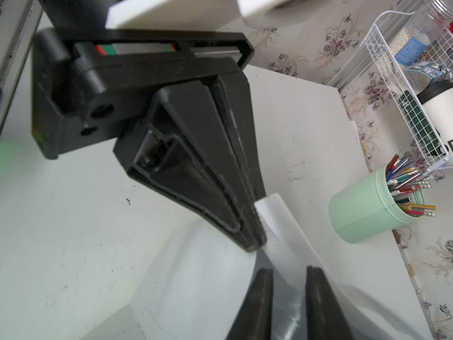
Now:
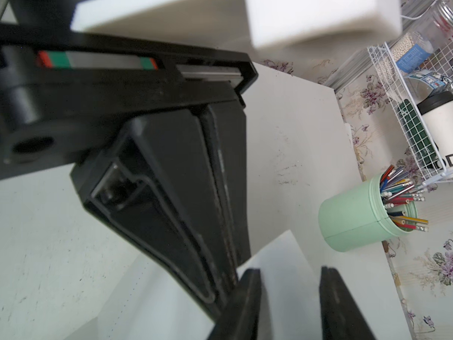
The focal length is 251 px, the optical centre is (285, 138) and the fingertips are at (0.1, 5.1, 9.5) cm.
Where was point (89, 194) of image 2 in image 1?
[131, 161]
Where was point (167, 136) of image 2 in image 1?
[187, 101]
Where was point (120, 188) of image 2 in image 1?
[154, 155]
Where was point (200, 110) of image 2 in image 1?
[212, 80]
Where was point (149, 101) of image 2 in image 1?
[175, 75]
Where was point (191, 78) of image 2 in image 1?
[201, 57]
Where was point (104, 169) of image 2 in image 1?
[142, 136]
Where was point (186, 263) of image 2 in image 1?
[214, 206]
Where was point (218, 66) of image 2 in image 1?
[220, 46]
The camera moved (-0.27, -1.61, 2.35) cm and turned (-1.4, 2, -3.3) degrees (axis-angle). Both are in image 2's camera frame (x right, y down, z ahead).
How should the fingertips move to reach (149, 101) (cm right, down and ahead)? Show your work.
Same point in image 1: (175, 75)
Lens distortion: small, but non-square pixels can throw off triangulation
Depth ≈ 8.0 cm
Right of the camera = (x - centre x) × depth / focal length = (149 - 285) × 8.0 / 251 = -4.3 cm
Down from the camera = (y - centre y) × depth / focal length = (101 - 138) × 8.0 / 251 = -1.2 cm
From the fingertips = (right, down, depth) - fingertips = (-4.3, -1.2, 8.0) - (0.1, 5.1, 9.5) = (-4.4, -6.3, -1.5) cm
Between the fingers? no
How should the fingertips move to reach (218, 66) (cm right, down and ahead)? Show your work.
Same point in image 1: (220, 46)
Lens distortion: small, but non-square pixels can throw off triangulation
Depth ≈ 11.9 cm
Right of the camera ≈ -3.2 cm
Down from the camera ≈ -3.2 cm
From the fingertips = (right, down, depth) - fingertips = (-3.2, -3.2, 11.9) - (0.1, 5.1, 9.5) = (-3.3, -8.3, 2.4) cm
Between the fingers? no
